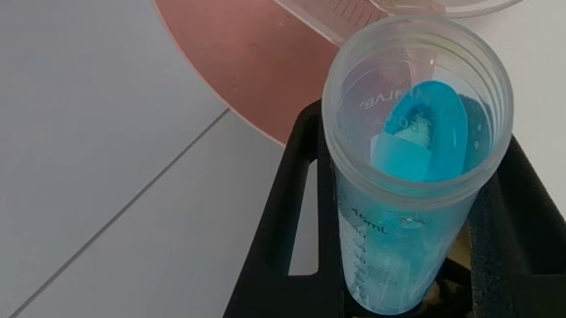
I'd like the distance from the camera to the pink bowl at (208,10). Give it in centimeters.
28.3 centimeters

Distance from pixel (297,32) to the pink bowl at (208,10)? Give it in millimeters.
51 millimeters

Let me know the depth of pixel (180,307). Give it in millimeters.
524 millimeters

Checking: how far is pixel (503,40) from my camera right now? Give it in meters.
0.241 meters

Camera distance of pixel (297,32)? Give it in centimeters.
29.9 centimeters

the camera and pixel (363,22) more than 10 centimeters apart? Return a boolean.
true

